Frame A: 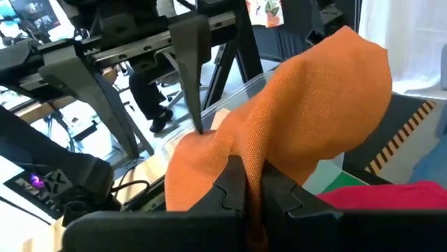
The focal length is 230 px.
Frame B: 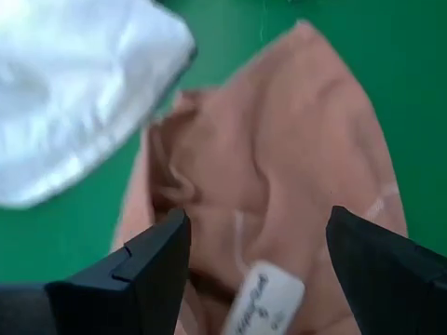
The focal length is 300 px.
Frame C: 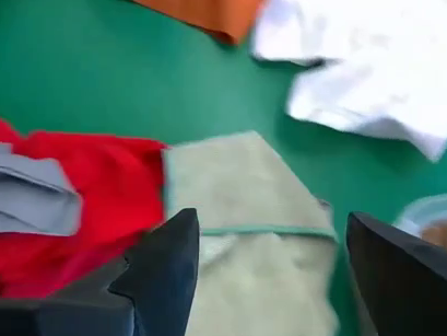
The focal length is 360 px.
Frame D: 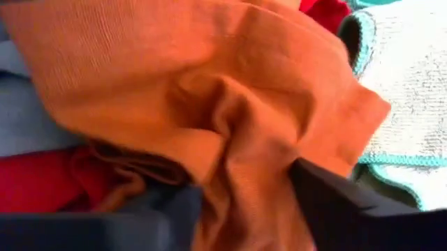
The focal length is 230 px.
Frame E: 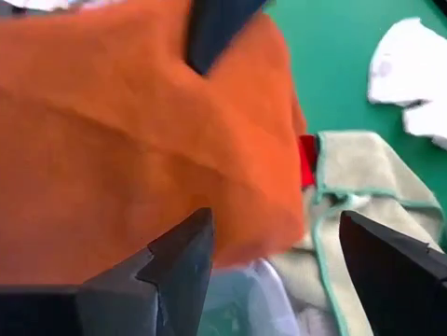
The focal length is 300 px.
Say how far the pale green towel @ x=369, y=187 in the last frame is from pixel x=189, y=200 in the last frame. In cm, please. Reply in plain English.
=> The Euclidean distance from the pale green towel @ x=369, y=187 in the last frame to pixel x=189, y=200 in the last frame measures 24.8 cm.
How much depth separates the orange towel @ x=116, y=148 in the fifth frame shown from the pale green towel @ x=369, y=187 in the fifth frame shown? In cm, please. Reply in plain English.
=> The depth gap between the orange towel @ x=116, y=148 in the fifth frame shown and the farther pale green towel @ x=369, y=187 in the fifth frame shown is 19.0 cm.
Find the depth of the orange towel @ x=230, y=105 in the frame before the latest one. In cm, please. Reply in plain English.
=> Along the camera's viewing axis, the orange towel @ x=230, y=105 in the frame before the latest one is 9.0 cm out.
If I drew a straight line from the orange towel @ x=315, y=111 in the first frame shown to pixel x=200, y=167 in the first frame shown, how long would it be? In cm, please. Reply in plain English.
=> The 3D distance between the orange towel @ x=315, y=111 in the first frame shown and pixel x=200, y=167 in the first frame shown comes to 6.8 cm.
